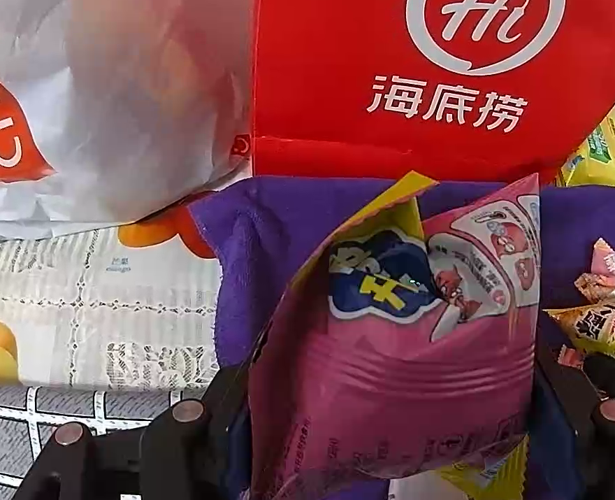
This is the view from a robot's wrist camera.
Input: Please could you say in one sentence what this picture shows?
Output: It shows a gripper holding a pink wrapped packet over a purple cloth, with a red package, a plastic bag and other small packets around it.
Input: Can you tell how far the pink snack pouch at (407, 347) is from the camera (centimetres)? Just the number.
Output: 8
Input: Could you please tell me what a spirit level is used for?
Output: A spirit level is used to check whether a surface is perfectly horizontal or vertical.
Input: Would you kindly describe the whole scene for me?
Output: A black gripper is reaching in from the bottom of the view with a shiny pink packet between its jaws, above a purple cloth. Behind it are a red package with white Chinese lettering and a whitish plastic bag, while more small colourful packets lie along the right side. A pale patterned covering and a white wire grid are visible at the lower left.
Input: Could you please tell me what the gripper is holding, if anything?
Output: A pink snack packet
